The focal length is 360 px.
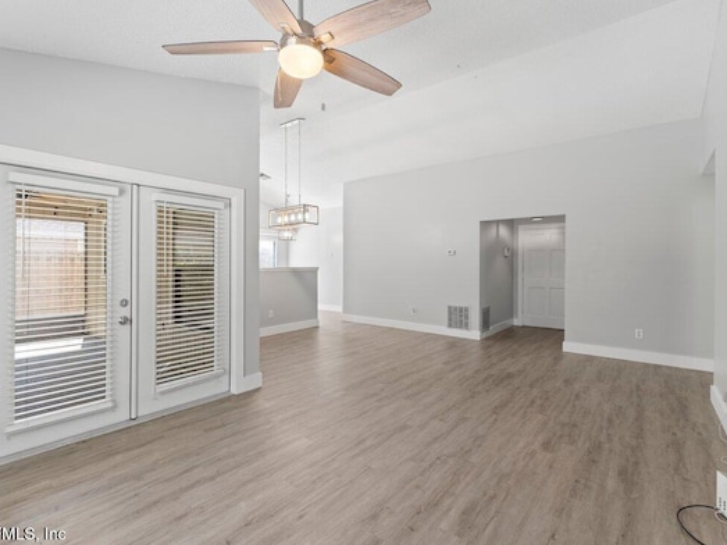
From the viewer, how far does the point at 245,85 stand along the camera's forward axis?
3.64 meters

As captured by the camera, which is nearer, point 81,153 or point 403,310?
point 81,153

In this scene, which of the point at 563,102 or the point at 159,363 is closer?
the point at 159,363

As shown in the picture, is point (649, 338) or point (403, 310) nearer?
point (649, 338)

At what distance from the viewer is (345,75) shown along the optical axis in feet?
7.83

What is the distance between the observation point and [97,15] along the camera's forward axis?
218 centimetres

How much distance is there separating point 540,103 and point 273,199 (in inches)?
314

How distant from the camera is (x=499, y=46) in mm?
3098

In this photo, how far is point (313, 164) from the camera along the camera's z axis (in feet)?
25.4

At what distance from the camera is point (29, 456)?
247cm

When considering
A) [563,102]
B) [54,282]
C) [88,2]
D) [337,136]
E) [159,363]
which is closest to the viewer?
[88,2]

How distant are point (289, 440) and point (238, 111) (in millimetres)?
3175

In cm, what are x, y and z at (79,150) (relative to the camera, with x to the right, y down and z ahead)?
(-215, -92, 264)

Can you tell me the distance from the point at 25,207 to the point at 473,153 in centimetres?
588

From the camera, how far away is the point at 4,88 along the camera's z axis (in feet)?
7.58

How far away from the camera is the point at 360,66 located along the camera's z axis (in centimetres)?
229

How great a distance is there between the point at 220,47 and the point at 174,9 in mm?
540

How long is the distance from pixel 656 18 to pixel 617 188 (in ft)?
7.93

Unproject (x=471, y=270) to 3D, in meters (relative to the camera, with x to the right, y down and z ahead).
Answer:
(1.93, -0.05, 6.39)

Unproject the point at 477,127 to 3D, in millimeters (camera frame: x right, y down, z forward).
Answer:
(1719, -2202, 5370)

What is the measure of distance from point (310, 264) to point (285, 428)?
27.6ft

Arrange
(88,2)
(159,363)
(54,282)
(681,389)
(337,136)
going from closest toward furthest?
(88,2) < (54,282) < (159,363) < (681,389) < (337,136)

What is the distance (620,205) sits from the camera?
4988mm
